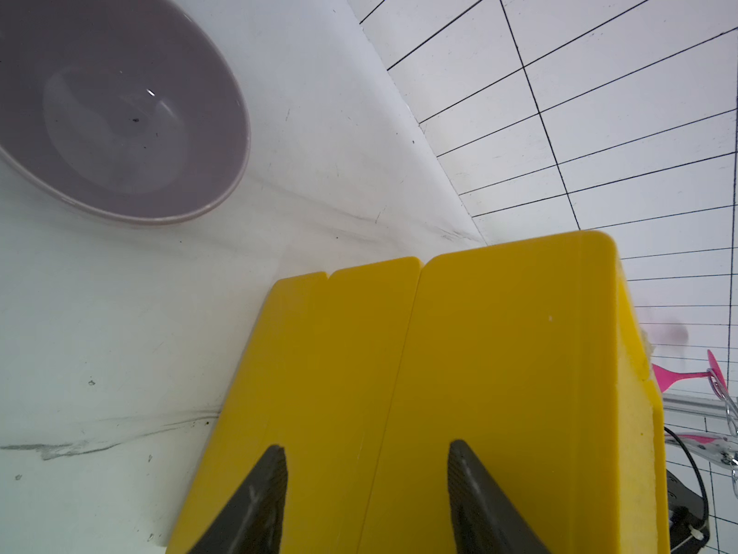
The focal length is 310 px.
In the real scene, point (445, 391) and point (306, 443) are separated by 75 mm, point to point.
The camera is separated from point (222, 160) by 191 mm.
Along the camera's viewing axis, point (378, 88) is 376 mm out.
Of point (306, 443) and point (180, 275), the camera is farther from point (180, 275).
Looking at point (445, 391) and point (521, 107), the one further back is point (521, 107).
